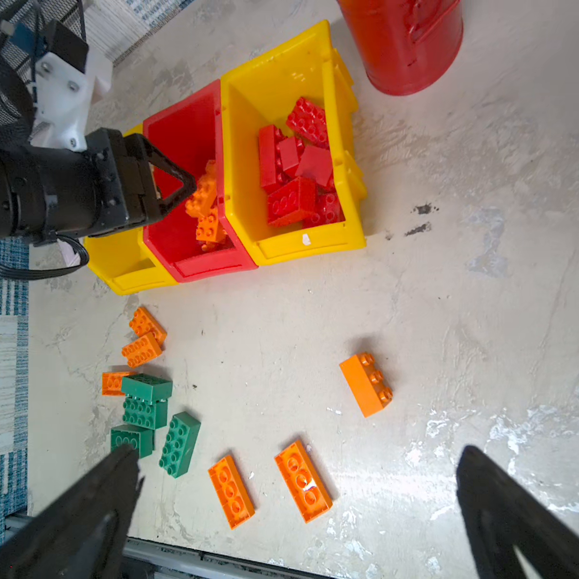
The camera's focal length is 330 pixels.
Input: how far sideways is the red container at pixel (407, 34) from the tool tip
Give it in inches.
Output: right by 3.5 inches
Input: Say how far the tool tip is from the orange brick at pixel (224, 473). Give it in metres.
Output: about 0.330 metres
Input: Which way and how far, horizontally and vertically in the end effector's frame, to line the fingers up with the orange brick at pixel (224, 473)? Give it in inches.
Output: left by 3.2 inches / down by 10.3 inches
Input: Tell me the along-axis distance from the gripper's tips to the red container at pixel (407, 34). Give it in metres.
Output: about 0.245 metres
